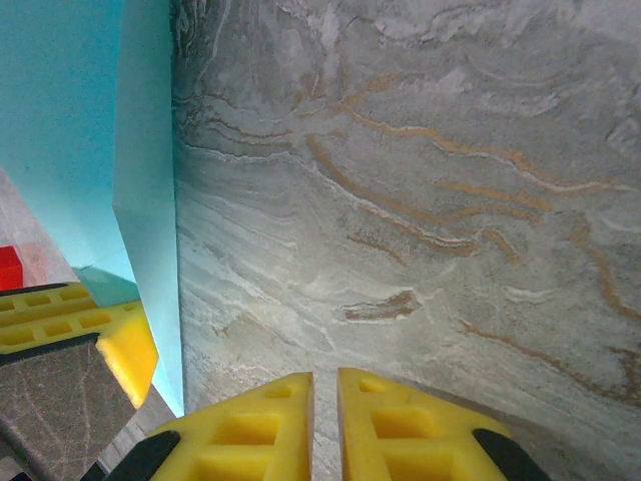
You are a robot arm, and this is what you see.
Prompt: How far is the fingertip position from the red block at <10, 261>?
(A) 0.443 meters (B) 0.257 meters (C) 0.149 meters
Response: A

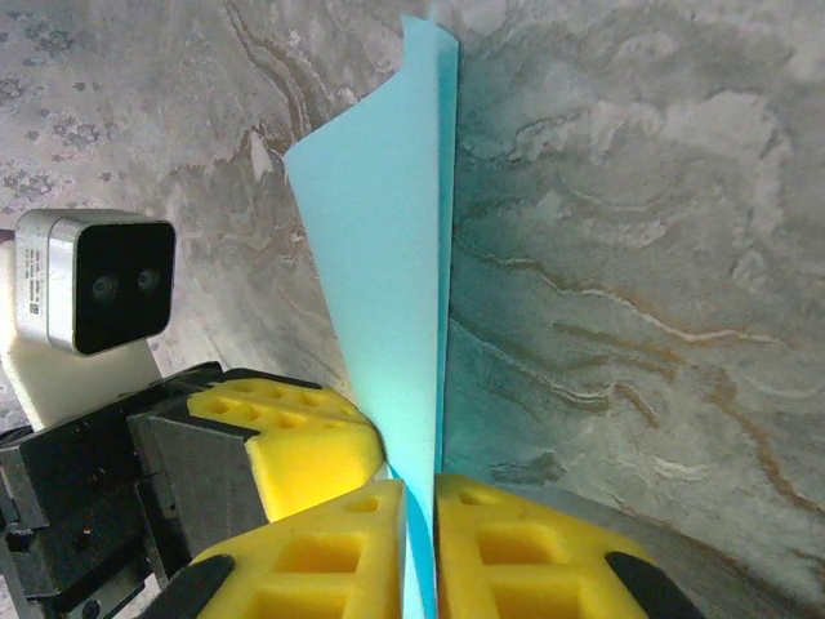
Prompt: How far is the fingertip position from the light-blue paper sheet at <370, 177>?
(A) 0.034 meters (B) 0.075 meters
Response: B

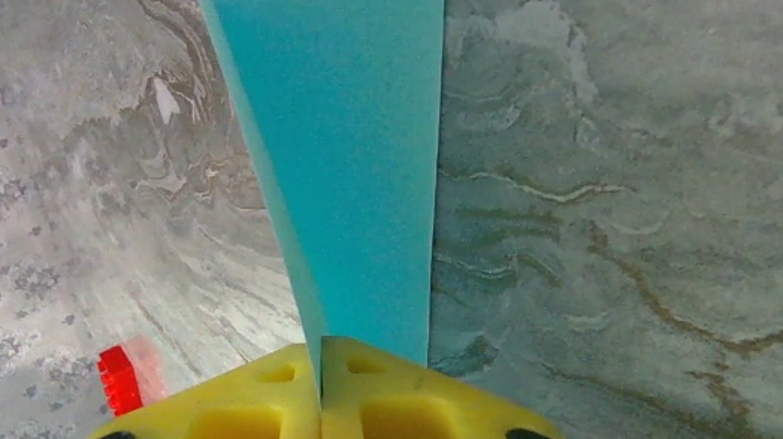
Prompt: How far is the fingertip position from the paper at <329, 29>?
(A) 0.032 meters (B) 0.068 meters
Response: B

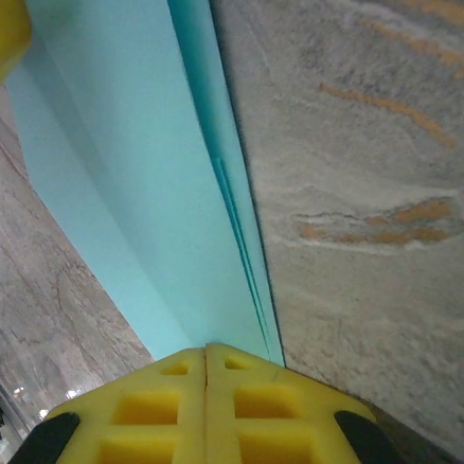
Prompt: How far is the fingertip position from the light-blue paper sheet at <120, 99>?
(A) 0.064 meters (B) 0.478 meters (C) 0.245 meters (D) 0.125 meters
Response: A

